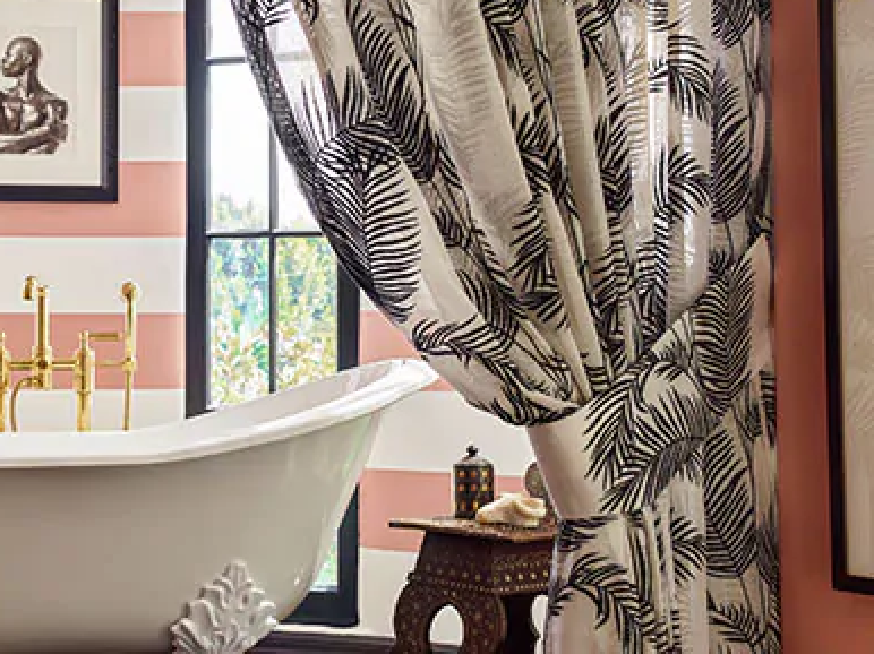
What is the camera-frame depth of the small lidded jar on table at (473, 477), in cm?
382.0
